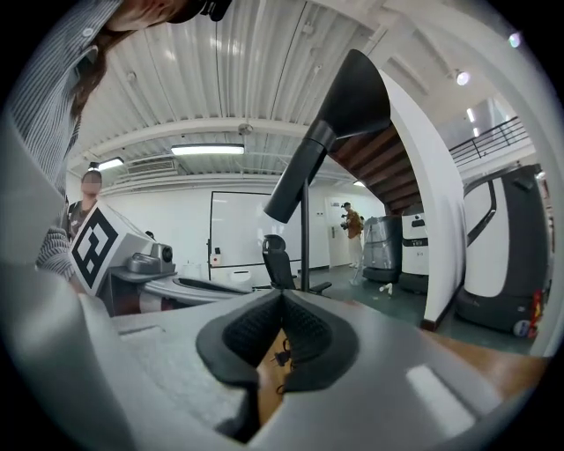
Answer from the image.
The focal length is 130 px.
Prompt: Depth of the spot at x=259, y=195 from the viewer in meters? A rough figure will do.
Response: approximately 1.7 metres

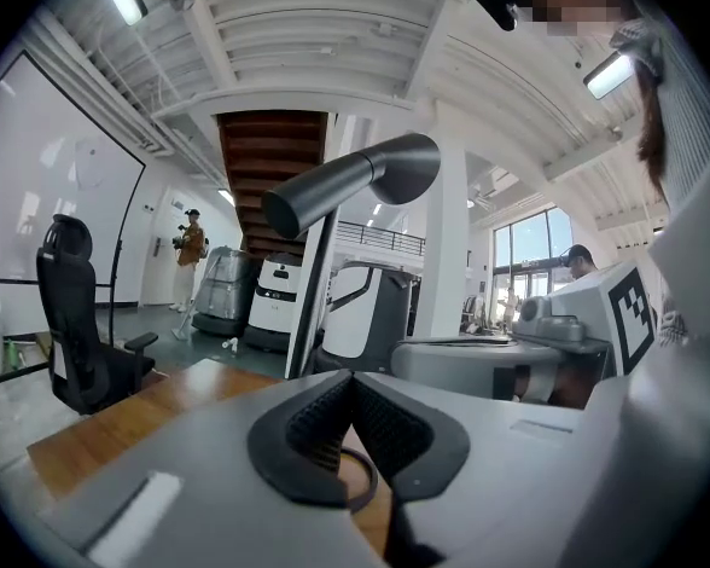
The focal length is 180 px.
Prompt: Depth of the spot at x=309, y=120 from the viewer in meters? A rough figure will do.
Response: approximately 1.5 metres

